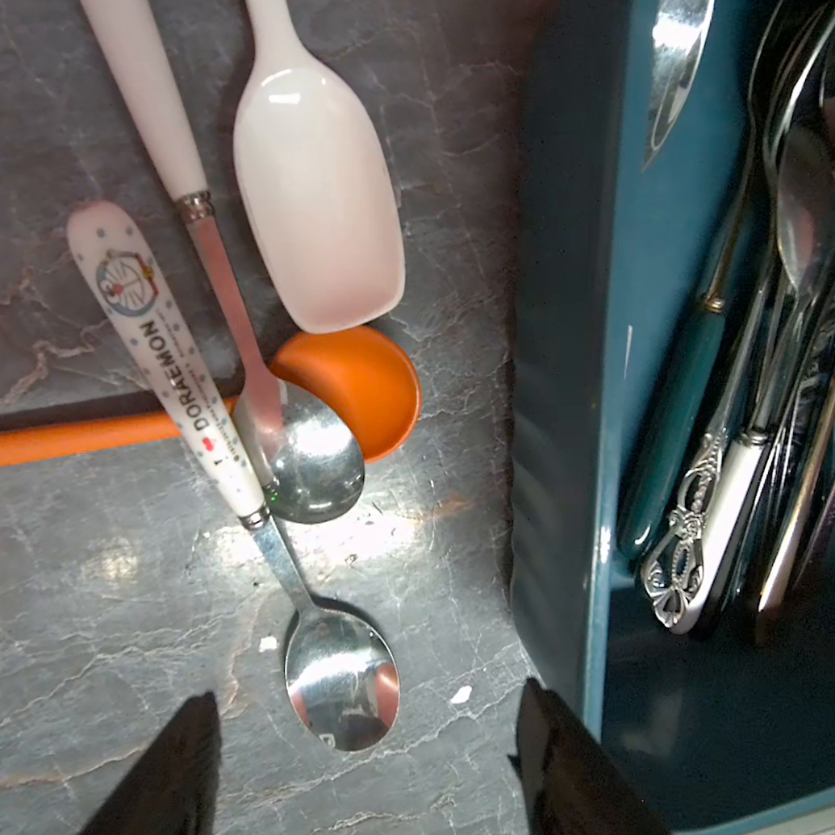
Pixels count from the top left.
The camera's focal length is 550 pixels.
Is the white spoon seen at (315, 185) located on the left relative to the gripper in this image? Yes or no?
Yes
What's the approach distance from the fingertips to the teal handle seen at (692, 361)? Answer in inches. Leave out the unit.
4.2
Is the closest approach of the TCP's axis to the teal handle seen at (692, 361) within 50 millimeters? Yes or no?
No
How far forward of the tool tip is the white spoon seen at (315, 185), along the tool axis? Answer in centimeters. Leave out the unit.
8.7
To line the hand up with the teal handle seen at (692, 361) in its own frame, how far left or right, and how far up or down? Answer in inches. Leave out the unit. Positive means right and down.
[4.2, -0.8]
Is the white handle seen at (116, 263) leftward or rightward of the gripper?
left
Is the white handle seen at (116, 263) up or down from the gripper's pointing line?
up
